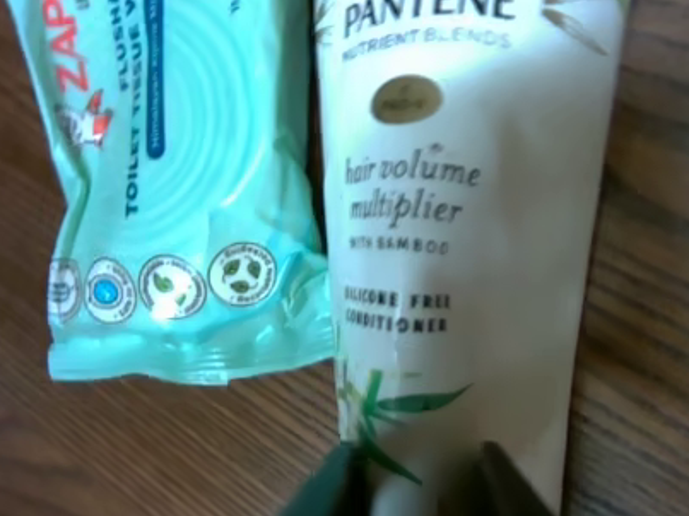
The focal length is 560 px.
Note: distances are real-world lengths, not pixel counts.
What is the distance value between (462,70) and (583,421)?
0.261 feet

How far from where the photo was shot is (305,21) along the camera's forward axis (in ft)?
0.384

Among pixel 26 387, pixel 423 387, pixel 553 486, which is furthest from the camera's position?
pixel 26 387

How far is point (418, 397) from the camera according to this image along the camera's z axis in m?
0.084

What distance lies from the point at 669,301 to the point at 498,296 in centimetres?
4.5

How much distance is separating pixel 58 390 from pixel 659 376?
184 mm

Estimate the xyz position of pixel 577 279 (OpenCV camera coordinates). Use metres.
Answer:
(0.046, 0.004, 0.105)

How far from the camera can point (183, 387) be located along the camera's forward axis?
0.170m

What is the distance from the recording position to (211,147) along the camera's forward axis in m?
0.115

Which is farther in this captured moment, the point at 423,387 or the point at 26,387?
the point at 26,387

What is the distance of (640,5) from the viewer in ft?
0.339

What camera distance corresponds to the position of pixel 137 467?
18.3cm

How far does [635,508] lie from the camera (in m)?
0.111

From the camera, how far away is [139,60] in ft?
0.412

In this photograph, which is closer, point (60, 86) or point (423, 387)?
point (423, 387)

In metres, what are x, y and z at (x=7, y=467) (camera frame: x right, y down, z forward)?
(-0.120, 0.076, 0.214)

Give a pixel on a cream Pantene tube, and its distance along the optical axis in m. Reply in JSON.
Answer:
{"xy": [457, 226], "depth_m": 0.084}

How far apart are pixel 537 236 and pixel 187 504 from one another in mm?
140
